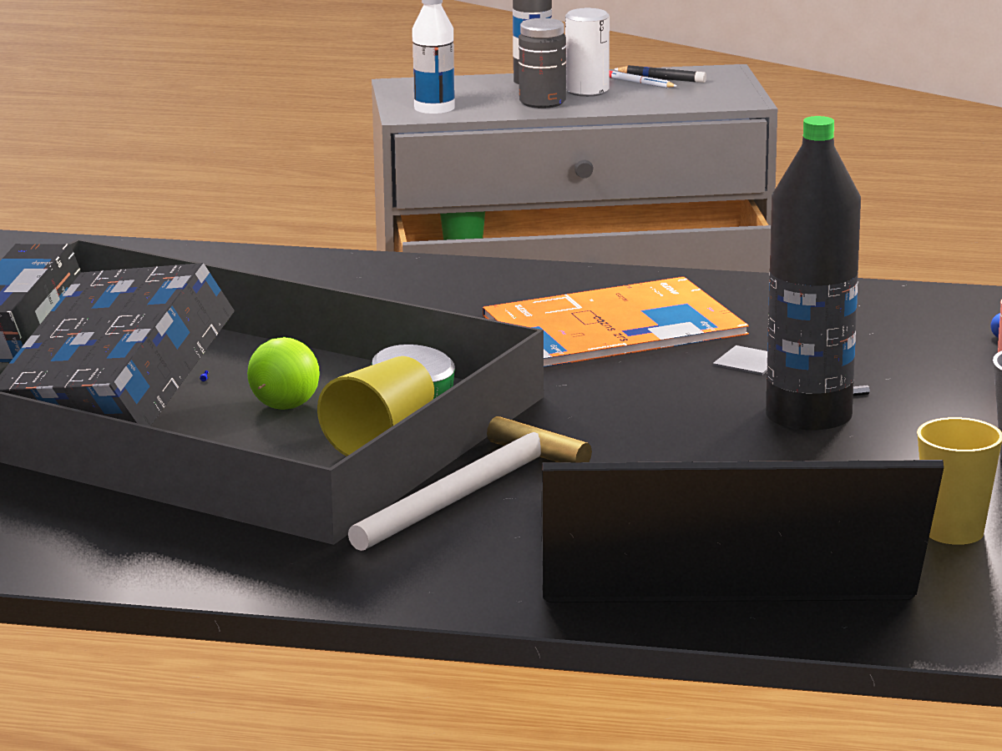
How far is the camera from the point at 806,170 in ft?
8.803

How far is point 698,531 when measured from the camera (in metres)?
2.325

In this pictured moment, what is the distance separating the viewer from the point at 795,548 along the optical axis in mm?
2347

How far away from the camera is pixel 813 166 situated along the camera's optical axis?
2.681m

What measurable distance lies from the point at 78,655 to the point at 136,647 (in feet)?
0.273

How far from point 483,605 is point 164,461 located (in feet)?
1.238

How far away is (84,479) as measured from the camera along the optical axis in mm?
2662

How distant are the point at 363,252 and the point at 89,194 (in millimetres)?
2637

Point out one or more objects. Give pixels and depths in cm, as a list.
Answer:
- tile (744, 360): 293.3 cm

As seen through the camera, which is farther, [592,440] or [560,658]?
[592,440]

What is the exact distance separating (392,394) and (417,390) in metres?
0.047

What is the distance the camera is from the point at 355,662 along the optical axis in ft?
12.663

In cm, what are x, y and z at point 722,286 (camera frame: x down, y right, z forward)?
(-10.2, 25.4, 314.9)

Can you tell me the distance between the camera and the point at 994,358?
266.6cm

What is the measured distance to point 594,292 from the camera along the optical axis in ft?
10.191

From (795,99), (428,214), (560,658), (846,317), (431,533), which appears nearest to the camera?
(560,658)

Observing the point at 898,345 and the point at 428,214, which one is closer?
the point at 898,345

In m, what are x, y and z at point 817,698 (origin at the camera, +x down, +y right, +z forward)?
(0.441, 0.431, 3.747)
